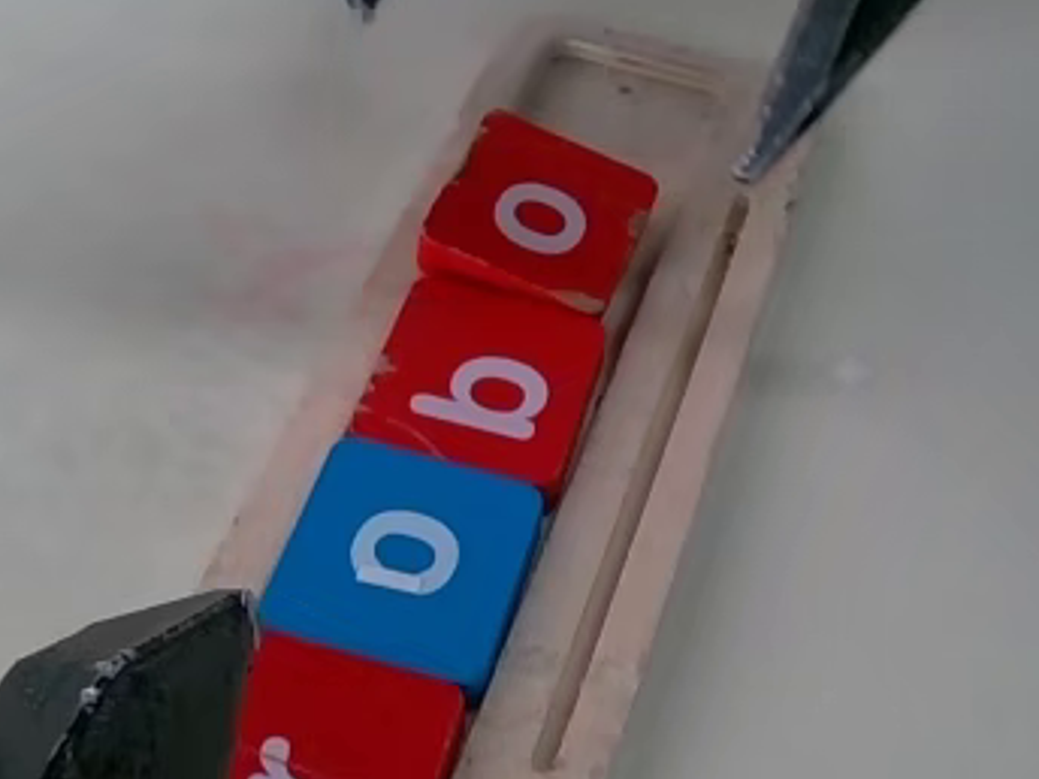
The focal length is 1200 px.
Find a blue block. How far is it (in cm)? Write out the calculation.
Position in the image: (412, 548)
Edge pixels: (298, 525), (517, 595)
Size in pixels = √((517 − 298)² + (595 − 525)²) = 230 px
Actual size ≈ 3.1 cm
Distance = focal length × actual size ÷ size in pixels = 1200 × 3.1 ÷ 230 = 16.2 cm
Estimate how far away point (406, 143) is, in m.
0.205
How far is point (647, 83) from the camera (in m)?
0.216
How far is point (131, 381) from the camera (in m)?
0.180
